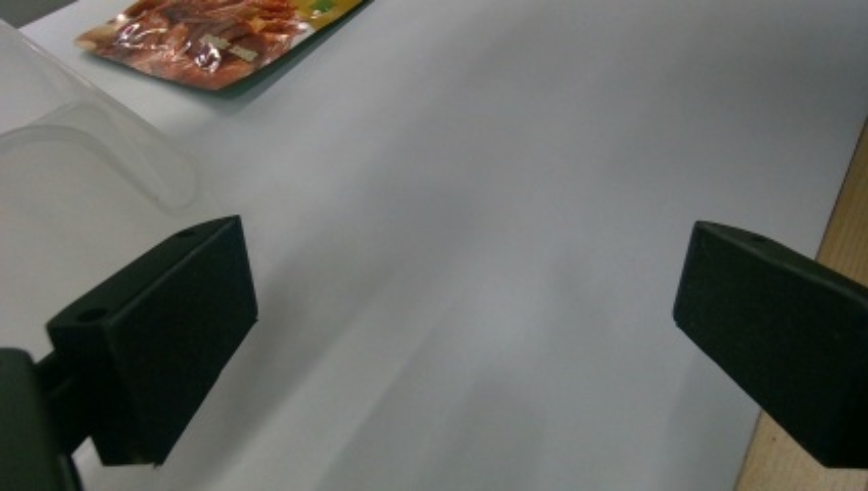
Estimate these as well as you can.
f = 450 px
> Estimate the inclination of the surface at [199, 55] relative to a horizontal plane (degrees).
10
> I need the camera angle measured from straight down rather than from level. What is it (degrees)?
37
